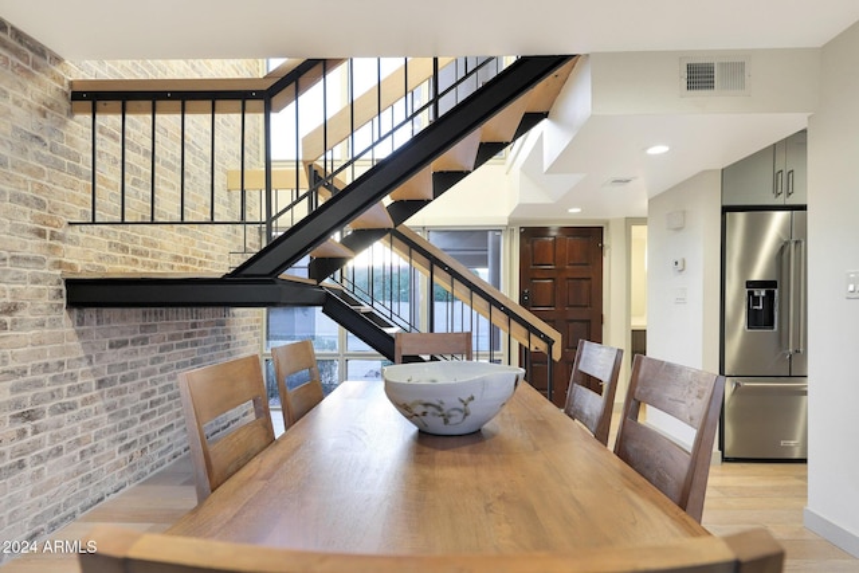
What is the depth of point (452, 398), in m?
1.214
